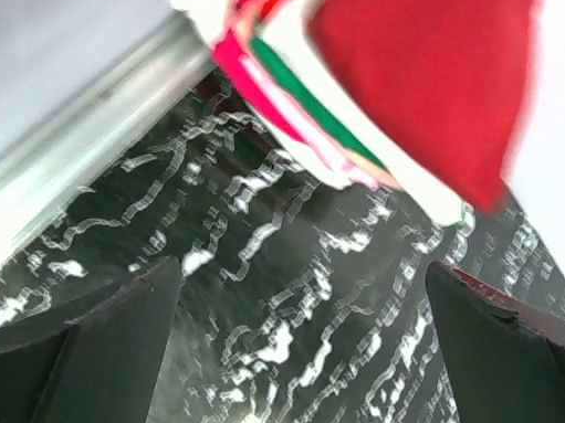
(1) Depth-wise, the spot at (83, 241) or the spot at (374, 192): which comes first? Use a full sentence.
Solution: In this photo, of the spot at (83, 241) and the spot at (374, 192), the one closer to the camera is the spot at (83, 241).
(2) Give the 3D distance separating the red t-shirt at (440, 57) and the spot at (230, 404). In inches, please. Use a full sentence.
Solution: The straight-line distance between the red t-shirt at (440, 57) and the spot at (230, 404) is 14.0 in.
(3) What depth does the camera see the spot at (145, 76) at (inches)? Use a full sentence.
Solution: From the lens, the spot at (145, 76) is about 15.1 in away.
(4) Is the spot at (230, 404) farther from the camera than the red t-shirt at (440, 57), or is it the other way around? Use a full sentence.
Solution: Between the red t-shirt at (440, 57) and the spot at (230, 404), the one that lies farther from the camera is the spot at (230, 404).
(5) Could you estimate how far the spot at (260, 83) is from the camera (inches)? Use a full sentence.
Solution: As far as I can tell, the spot at (260, 83) is 14.9 in from the camera.
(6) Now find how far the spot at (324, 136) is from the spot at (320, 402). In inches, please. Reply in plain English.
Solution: Straight-line distance, the spot at (320, 402) to the spot at (324, 136): 11.1 in.
